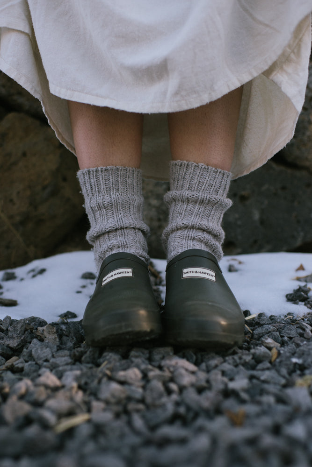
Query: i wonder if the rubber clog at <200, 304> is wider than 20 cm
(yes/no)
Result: no
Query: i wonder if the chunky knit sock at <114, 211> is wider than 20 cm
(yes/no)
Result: no
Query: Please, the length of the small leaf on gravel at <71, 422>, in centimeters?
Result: approximately 3.9 cm
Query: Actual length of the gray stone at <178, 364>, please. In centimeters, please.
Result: approximately 4.3 cm
